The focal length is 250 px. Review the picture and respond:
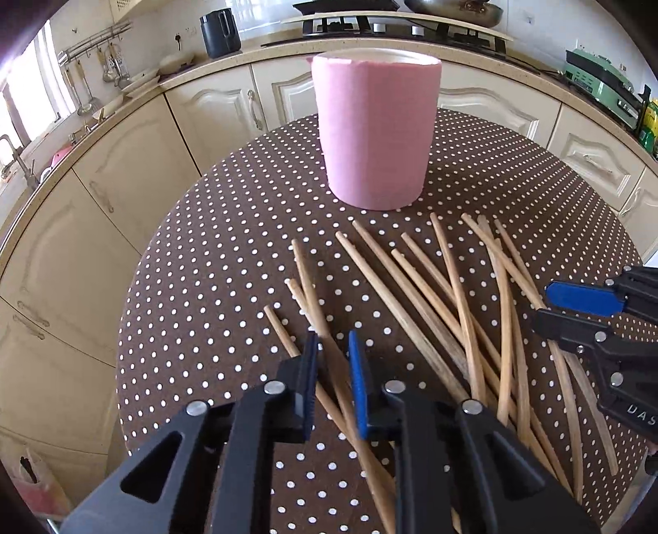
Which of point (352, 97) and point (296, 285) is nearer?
point (352, 97)

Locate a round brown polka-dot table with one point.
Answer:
(205, 287)

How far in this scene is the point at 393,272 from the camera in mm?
152

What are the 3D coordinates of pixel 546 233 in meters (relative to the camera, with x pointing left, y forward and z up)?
(-0.194, 0.164, 0.037)

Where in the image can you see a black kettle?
(219, 30)

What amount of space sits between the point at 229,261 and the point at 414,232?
13.5 centimetres

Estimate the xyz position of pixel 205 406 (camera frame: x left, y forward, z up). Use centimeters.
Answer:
(4.0, 6.6, -4.2)

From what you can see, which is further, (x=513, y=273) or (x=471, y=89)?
(x=471, y=89)

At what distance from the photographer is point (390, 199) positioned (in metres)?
0.179

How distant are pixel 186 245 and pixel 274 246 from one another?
83 mm

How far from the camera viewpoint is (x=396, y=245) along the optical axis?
0.169 meters

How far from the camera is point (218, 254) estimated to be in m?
0.179

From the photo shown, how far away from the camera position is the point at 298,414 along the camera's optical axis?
72 millimetres

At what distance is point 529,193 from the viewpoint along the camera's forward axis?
0.192 m

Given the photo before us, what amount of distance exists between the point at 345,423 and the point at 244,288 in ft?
0.342

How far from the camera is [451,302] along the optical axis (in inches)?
5.60

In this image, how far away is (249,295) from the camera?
15.8 cm

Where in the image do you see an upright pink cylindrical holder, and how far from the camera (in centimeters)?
[374, 131], 13.4 centimeters

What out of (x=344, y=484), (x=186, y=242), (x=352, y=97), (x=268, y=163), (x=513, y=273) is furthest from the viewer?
(x=268, y=163)

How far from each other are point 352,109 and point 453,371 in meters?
0.160
